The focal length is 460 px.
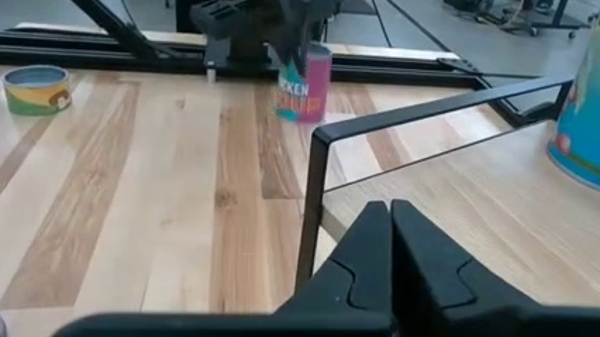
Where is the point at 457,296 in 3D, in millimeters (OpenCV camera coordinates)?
(22, 18, 63)

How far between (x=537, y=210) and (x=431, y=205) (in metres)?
0.051

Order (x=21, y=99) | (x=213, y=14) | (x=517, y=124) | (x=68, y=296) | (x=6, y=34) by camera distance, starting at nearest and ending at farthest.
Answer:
(x=68, y=296), (x=213, y=14), (x=21, y=99), (x=517, y=124), (x=6, y=34)

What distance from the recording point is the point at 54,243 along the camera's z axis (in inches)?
14.48

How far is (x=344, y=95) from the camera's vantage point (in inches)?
25.34

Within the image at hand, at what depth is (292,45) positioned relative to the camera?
47.6 centimetres

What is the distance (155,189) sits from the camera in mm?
433

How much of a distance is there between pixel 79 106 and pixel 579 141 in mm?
520

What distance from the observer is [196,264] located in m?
0.361

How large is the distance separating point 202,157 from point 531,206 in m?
0.348

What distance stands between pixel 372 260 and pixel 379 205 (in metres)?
0.029

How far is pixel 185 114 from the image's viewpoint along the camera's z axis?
559 millimetres

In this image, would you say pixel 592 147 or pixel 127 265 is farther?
pixel 127 265

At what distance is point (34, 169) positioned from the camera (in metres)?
0.444

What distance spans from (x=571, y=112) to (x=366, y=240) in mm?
201

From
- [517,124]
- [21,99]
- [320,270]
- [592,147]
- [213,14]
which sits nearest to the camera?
[320,270]

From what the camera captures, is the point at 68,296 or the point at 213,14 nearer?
the point at 68,296

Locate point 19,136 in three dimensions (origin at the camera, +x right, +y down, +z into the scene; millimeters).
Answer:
(-283, -33, 489)

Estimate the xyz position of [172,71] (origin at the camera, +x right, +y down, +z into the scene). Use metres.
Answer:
(-0.178, -0.137, 0.659)

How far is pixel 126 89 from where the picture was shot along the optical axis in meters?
0.604

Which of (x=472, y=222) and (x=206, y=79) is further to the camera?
(x=206, y=79)

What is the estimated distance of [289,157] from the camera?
49.8 centimetres

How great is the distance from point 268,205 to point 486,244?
0.265 metres
